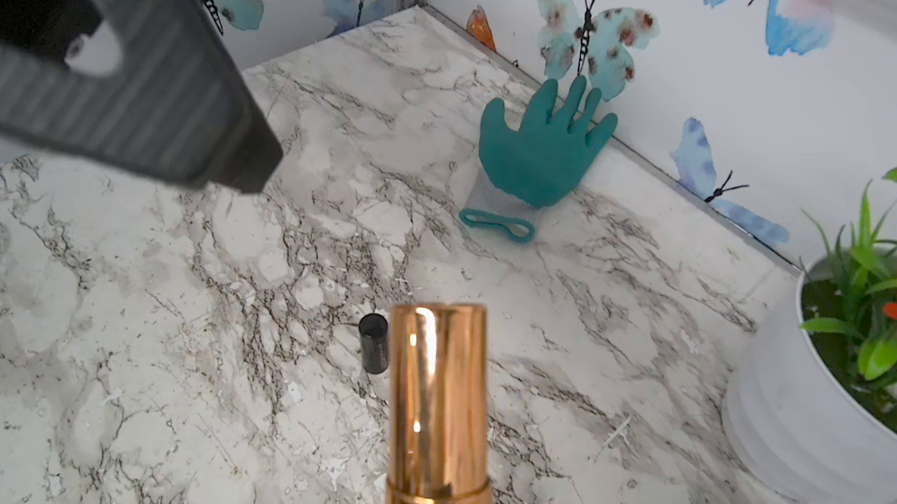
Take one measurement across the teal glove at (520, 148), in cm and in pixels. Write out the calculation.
True size ≈ 11.2 cm
Edge pixels: (481, 121), (576, 186)
Size in pixels = √((576 − 481)² + (186 − 121)²) = 115 px
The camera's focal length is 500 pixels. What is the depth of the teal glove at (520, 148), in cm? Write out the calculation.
Distance from the camera = focal length × true size / size in pixels = 500 × 11.2 / 115 = 48.7 cm
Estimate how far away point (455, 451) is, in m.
0.073
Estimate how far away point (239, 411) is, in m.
0.338
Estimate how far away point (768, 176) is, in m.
0.449
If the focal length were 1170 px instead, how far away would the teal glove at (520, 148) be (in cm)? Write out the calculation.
Distance from the camera = focal length × true size / size in pixels = 1170 × 11.2 / 115 = 113.9 cm
